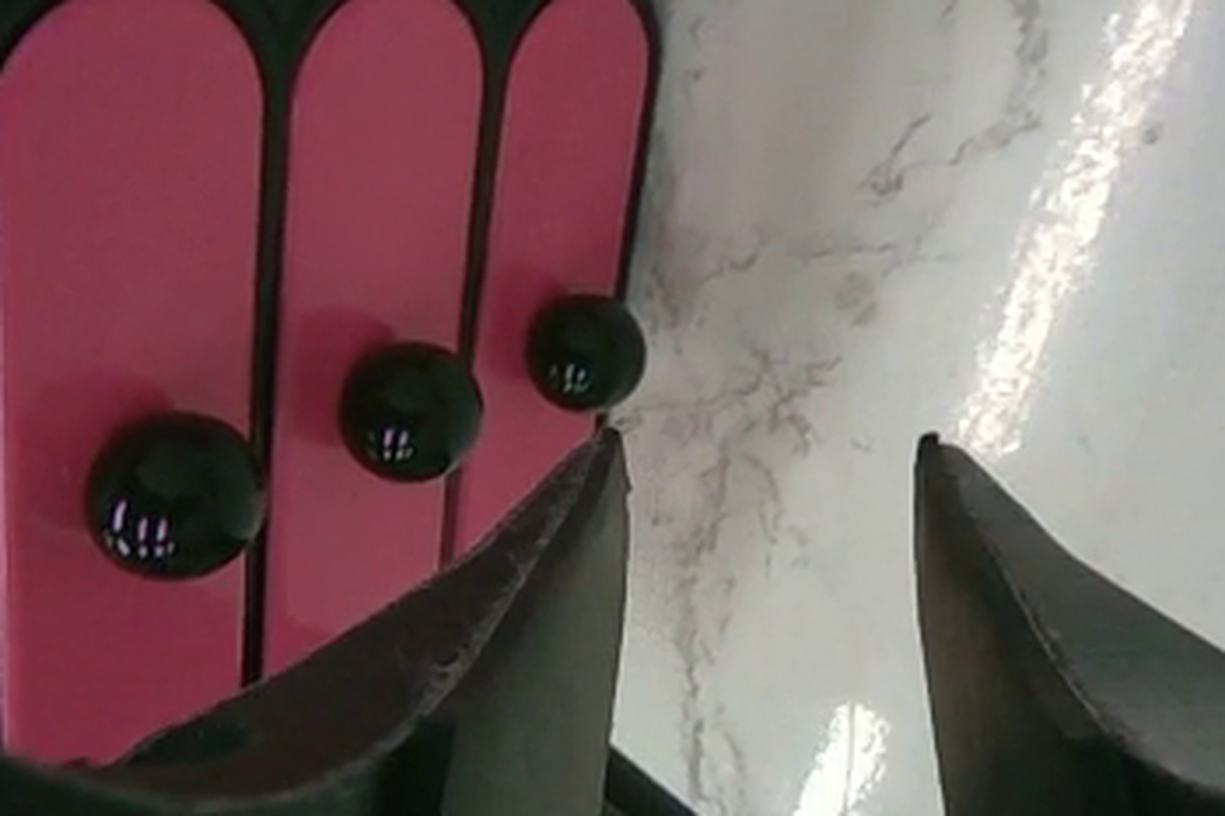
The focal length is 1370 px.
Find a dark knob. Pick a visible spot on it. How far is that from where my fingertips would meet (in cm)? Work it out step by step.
Where the fingertips would meet: at (766, 475), depth ≈ 14.9 cm
Dark knob: at (173, 481), depth ≈ 24.1 cm
Forward = object depth − fingertip depth = 24.1 − 14.9 = 9.2 cm
Right of the fingertips ≈ -10.6 cm
Down from the fingertips ≈ 1.4 cm
Straight-line distance = √(forward² + right² + down²) = √(9.2² + (-10.6)² + 1.4²) = 14.1 cm
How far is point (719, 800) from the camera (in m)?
0.395
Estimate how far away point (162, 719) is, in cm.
27.6
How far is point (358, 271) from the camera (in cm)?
28.9
